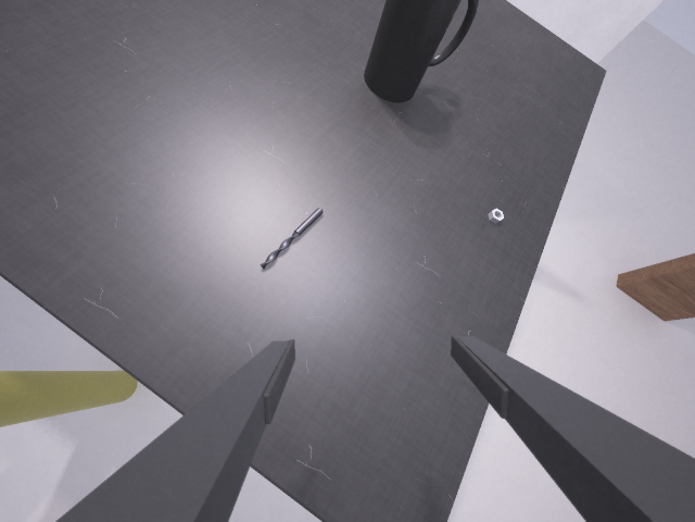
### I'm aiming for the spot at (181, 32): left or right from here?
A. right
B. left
B.

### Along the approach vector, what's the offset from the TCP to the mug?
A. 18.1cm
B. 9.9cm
A.

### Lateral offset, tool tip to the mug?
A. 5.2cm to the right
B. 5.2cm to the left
A.

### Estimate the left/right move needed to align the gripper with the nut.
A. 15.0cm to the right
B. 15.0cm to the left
A.

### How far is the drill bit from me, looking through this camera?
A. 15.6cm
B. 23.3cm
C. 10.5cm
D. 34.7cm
B.

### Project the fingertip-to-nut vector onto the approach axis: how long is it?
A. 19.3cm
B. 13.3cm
A.

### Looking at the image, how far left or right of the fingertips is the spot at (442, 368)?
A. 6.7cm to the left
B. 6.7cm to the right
B.

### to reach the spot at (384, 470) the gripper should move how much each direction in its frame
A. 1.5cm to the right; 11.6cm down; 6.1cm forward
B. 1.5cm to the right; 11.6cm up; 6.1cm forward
A.

